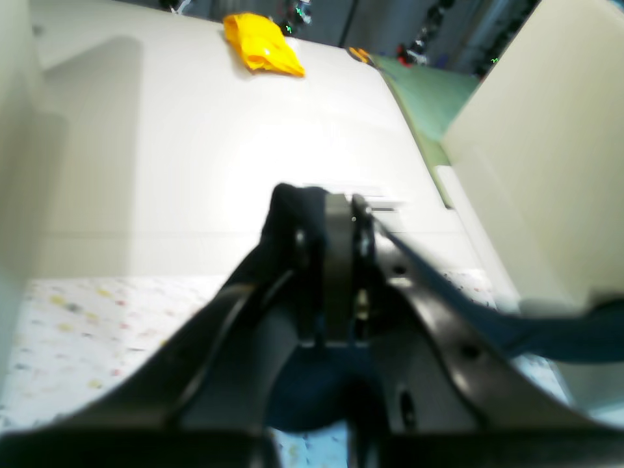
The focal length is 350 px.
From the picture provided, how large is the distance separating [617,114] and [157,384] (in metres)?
0.763

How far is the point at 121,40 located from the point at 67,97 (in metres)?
0.266

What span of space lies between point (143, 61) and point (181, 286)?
0.602 m

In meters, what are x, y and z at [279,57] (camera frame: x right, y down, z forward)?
(-0.087, -0.479, 0.967)

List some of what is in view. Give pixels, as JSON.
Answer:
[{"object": "t-shirt", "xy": [616, 327]}]

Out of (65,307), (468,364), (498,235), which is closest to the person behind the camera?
(468,364)

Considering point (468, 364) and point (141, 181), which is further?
point (141, 181)

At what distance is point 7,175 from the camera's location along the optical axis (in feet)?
1.740

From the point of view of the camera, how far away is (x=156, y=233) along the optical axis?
586 mm

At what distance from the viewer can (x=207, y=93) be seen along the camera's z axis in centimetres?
83.9

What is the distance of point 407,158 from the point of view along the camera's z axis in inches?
34.62

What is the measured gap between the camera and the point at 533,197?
69.3 cm

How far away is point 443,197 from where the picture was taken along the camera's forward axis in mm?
815

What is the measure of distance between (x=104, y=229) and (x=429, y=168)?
709 millimetres

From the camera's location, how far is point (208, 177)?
0.687m

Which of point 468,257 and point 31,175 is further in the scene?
point 468,257

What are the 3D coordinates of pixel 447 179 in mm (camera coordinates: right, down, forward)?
(337, -136, 861)

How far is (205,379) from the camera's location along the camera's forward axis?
0.194ft
